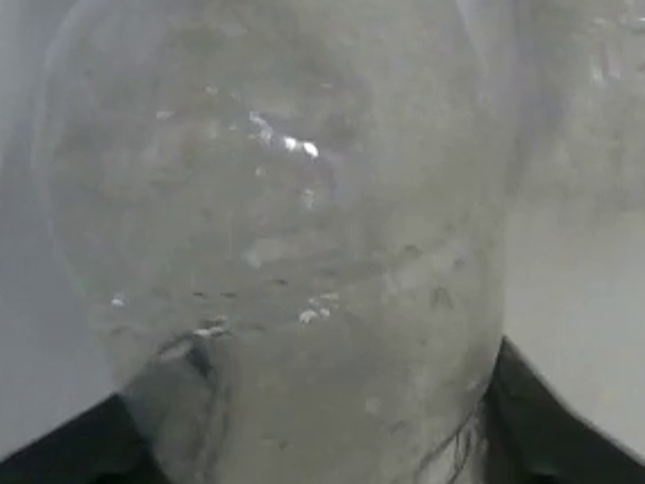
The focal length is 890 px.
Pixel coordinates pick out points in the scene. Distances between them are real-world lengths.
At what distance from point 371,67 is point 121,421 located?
51 mm

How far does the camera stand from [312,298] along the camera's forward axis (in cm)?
10.8

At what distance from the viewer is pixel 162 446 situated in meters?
0.10

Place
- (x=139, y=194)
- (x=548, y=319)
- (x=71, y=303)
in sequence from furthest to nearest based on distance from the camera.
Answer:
(x=548, y=319), (x=71, y=303), (x=139, y=194)

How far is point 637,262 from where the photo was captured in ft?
0.59

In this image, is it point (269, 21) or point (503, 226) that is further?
point (503, 226)

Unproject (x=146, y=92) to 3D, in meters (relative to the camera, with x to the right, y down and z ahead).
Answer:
(-0.020, -0.018, 0.106)

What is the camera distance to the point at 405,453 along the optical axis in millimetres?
121

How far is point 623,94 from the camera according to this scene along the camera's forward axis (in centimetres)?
16.0

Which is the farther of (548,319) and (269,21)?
(548,319)

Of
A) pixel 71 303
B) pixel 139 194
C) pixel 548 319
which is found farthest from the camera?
pixel 548 319

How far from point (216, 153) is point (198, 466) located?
1.45 inches

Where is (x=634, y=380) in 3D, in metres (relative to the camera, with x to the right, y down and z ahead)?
(0.069, 0.030, 0.191)

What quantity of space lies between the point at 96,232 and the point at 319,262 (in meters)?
0.03

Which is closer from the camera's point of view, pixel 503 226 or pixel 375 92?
pixel 375 92

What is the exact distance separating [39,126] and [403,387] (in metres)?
0.07

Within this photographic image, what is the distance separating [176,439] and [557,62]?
10.1cm

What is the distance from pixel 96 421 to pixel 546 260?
103 millimetres

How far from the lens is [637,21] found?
15.4 centimetres

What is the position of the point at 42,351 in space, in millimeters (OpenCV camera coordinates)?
(-49, 19, 161)

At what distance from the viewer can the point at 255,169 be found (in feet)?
0.34

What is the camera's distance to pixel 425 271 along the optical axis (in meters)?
0.11

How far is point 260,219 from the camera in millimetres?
104
